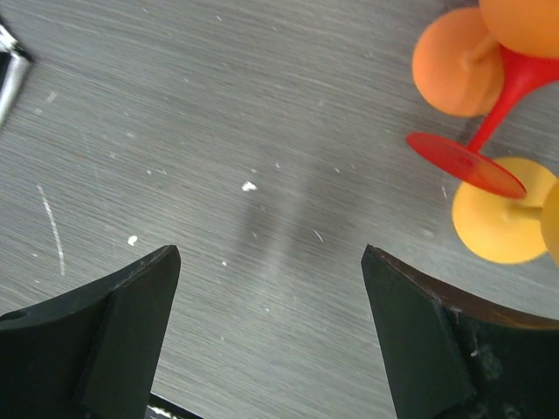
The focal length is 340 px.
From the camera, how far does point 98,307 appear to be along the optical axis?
8.3 cm

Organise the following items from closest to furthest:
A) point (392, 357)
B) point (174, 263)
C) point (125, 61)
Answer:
point (392, 357) < point (174, 263) < point (125, 61)

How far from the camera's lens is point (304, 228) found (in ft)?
0.850

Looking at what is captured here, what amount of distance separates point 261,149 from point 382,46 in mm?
114

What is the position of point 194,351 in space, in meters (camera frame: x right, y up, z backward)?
(-0.065, -0.112, -0.276)

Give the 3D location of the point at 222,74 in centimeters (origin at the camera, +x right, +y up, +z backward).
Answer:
(-4.0, 10.6, -26.2)

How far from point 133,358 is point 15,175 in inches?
10.70

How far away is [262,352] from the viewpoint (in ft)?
0.881

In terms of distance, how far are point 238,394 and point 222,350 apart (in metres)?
0.037

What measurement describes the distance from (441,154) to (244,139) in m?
0.138

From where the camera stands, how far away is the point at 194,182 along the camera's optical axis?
0.269 meters

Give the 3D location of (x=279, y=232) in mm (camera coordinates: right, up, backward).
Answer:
(3, -15, -262)

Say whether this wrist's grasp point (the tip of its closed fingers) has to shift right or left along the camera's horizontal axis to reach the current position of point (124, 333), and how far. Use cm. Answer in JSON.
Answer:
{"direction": "left", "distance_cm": 4.1}

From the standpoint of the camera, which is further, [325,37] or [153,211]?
[153,211]

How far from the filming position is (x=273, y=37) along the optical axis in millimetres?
255

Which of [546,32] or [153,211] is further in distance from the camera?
[153,211]

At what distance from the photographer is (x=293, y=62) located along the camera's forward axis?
0.254 meters

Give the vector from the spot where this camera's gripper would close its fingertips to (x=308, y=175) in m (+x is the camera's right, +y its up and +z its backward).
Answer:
(0.027, 0.046, -0.107)

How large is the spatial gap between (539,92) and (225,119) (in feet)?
0.725

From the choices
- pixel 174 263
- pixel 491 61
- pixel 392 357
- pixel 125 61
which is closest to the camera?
pixel 392 357

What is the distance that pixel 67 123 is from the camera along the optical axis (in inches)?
11.09

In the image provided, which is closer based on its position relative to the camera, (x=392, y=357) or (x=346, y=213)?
(x=392, y=357)

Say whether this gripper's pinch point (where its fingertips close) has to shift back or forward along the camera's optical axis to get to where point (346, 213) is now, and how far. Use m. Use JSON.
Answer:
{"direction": "forward", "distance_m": 0.105}

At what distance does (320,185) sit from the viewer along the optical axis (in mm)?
256

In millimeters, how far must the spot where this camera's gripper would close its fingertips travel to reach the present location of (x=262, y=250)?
116

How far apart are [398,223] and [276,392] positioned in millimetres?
161

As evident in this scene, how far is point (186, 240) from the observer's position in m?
0.272
